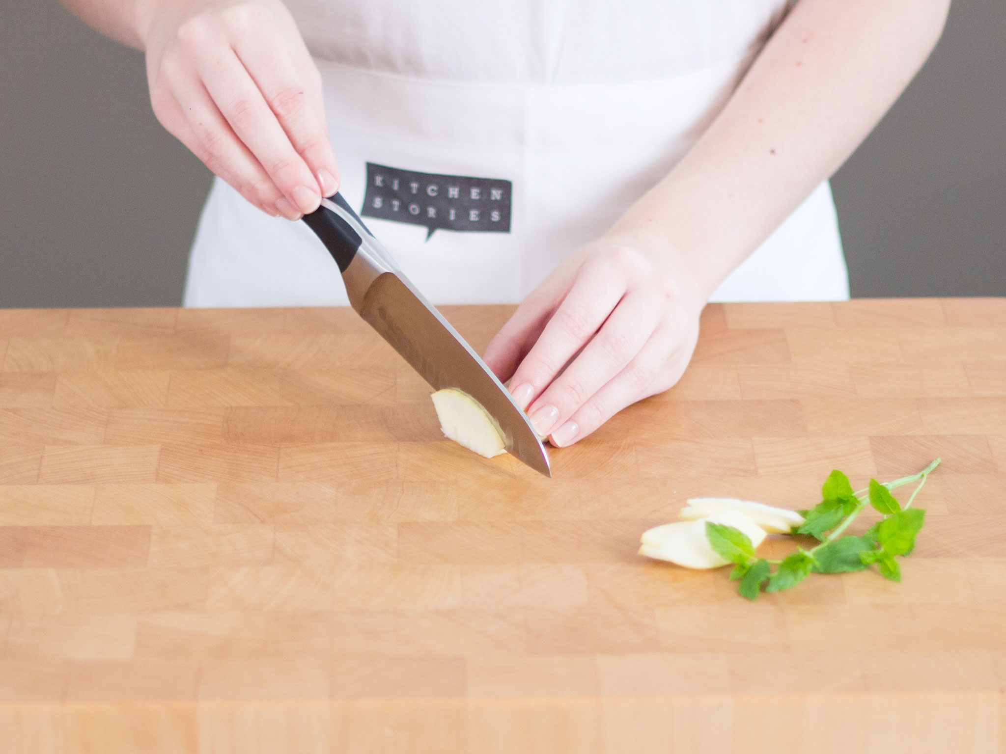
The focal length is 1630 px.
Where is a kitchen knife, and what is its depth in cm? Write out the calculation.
Location: (418, 325)
Opposite edges: (316, 210), (549, 475)
Apparent span = sqrt((549 - 316)^2 + (475 - 210)^2) = 353 px
Physical span: about 19.2 cm
Distance from the camera = focal length * physical span / apparent span = 1630 * 19.2 / 353 = 88.7 cm
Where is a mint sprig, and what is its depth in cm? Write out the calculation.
Location: (830, 537)
Opposite edges: (734, 567), (923, 511)
Apparent span = sqrt((923 - 734)^2 + (567 - 511)^2) = 197 px
Physical span: about 9.8 cm
Distance from the camera = focal length * physical span / apparent span = 1630 * 9.8 / 197 = 81.1 cm
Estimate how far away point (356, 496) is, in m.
0.863
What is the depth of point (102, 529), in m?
0.837
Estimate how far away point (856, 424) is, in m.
0.914
